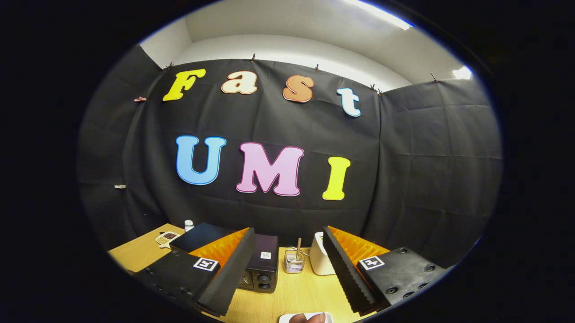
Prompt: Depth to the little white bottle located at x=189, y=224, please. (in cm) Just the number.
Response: 49.6

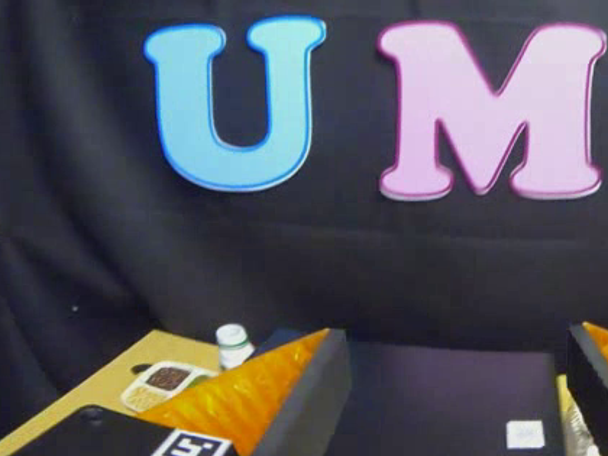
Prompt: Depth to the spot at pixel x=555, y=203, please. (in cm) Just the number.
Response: 70.9

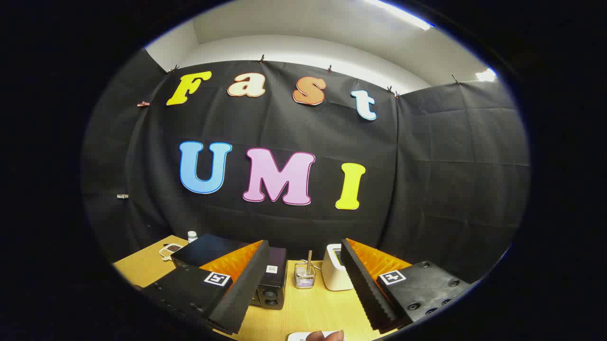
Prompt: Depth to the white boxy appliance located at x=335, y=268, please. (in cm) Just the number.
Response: 42.0

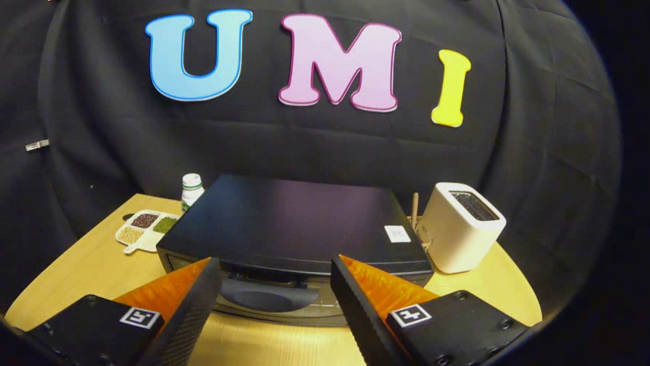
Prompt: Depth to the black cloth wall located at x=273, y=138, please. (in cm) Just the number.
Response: 66.8

